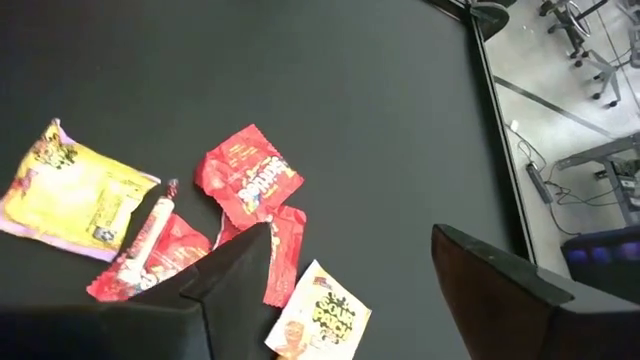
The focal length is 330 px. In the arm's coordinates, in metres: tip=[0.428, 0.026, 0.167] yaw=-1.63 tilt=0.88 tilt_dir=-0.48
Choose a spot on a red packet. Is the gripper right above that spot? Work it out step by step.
Red packet: pixel (245, 180)
Going straight down, the gripper lands at: (238, 286)
Gap right in the picture ≈ -0.006 m (measured parallel to the ground, though from here the point appears right of the landing spot)
Gap up in the picture ≈ 0.083 m
Picture right, in the arm's axes = (cos(yaw), sin(yaw)) = (cos(-1.63), sin(-1.63)) = (-0.059, -0.998)
Picture up, in the arm's axes = (-sin(yaw), cos(yaw)) = (0.998, -0.059)
Move = gap right × picture right + gap up × picture up = -0.006 × (-0.059, -0.998) + 0.083 × (0.998, -0.059) = (0.083, 0.001) m
New position = tip + move = (0.428, 0.026) + (0.083, 0.001) = (0.511, 0.027) m
Distance to move = √(0.083² + 0.001²) = 0.083 m
Lined up (within 0.02 m)? 0.083 ≥ 0.02, so no
